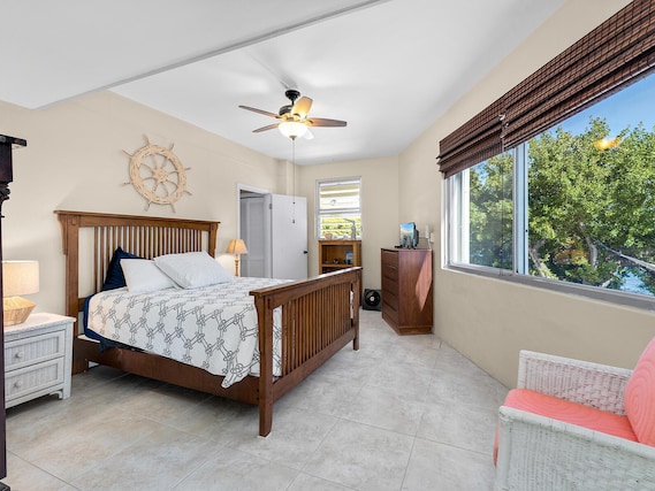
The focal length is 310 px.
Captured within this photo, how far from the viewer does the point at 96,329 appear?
254 centimetres

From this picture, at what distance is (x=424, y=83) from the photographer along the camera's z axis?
2.70 meters

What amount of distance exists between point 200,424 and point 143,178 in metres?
2.52

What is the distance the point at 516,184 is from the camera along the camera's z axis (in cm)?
225

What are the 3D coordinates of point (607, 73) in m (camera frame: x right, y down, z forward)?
(1.37, -0.85, 1.42)

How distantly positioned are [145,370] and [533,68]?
11.4 ft

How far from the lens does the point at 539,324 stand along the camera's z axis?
76.6 inches

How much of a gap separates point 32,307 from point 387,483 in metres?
2.56

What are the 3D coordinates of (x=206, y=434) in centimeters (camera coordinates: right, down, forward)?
(-71, 112, 186)

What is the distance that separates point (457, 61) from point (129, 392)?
360 cm

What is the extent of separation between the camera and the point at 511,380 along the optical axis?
7.31 feet

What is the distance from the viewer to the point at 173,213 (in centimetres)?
362

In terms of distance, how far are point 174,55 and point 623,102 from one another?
8.25 ft

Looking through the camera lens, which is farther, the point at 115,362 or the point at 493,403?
the point at 115,362

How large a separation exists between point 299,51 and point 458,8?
1.09m

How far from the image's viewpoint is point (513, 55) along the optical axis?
2188mm

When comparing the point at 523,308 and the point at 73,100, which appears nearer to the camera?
the point at 523,308

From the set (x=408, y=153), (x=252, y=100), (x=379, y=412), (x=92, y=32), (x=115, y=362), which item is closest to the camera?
(x=92, y=32)

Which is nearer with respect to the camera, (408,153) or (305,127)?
(305,127)

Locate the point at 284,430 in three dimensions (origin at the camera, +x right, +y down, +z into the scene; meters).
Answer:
(-0.25, 1.12, 1.85)

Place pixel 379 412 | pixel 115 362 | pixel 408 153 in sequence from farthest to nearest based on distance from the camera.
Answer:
pixel 408 153 → pixel 115 362 → pixel 379 412

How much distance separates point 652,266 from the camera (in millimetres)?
1372

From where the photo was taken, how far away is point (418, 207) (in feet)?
13.7
